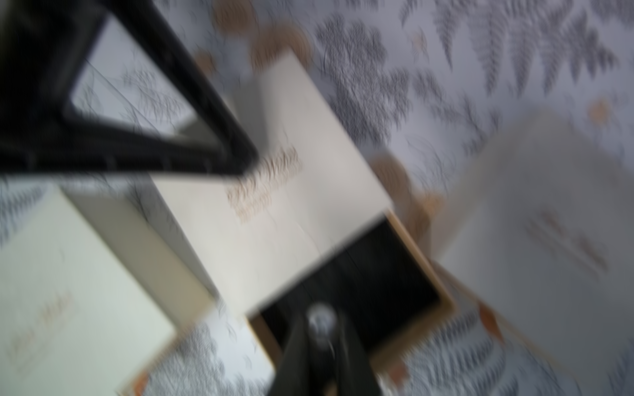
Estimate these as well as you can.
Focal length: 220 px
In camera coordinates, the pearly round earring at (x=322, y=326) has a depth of 86 mm.
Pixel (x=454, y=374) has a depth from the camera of 136 mm.
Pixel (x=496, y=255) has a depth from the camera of 106 mm.
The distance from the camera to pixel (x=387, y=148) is 146 mm.
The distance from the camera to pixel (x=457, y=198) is 128 mm.
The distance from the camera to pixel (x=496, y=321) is 119 mm.
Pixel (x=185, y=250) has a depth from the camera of 142 mm.
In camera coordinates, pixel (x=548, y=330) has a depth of 105 mm.
